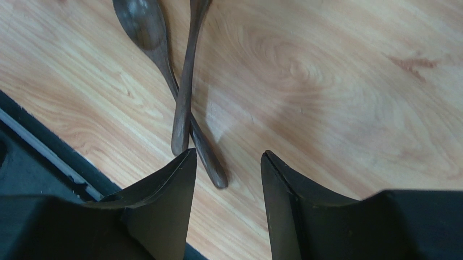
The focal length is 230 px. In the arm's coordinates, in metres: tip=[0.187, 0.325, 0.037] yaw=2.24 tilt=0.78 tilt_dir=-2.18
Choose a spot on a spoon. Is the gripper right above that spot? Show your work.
Spoon: at (144, 27)
Spot straight below the gripper: (236, 148)
Offset right in the image ≈ -0.059 m
Offset up in the image ≈ 0.085 m
Image right, in the arm's axes = (cos(yaw), sin(yaw)) = (cos(2.24), sin(2.24)) = (-0.620, 0.784)
Image up, in the arm's axes = (-sin(yaw), cos(yaw)) = (-0.784, -0.620)
Move = offset right · image right + offset up · image up = -0.059 · (-0.620, 0.784) + 0.085 · (-0.784, -0.620) = (-0.030, -0.099) m
Target = tip + move = (0.187, 0.325) + (-0.030, -0.099) = (0.157, 0.226) m
Distance to move = √((-0.030)² + (-0.099)²) = 0.103 m
Lined up (within 0.02 m)? 0.103 ≥ 0.02, so no
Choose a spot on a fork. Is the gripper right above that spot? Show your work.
Fork: at (187, 81)
Spot straight below the gripper: (236, 148)
Offset right in the image ≈ -0.032 m
Offset up in the image ≈ 0.048 m
Image right, in the arm's axes = (cos(yaw), sin(yaw)) = (cos(2.24), sin(2.24)) = (-0.620, 0.784)
Image up, in the arm's axes = (-sin(yaw), cos(yaw)) = (-0.784, -0.620)
Move = offset right · image right + offset up · image up = -0.032 · (-0.620, 0.784) + 0.048 · (-0.784, -0.620) = (-0.018, -0.055) m
Target = tip + move = (0.187, 0.325) + (-0.018, -0.055) = (0.169, 0.270) m
Distance to move = √((-0.018)² + (-0.055)²) = 0.058 m
Lined up (within 0.02 m)? 0.058 ≥ 0.02, so no
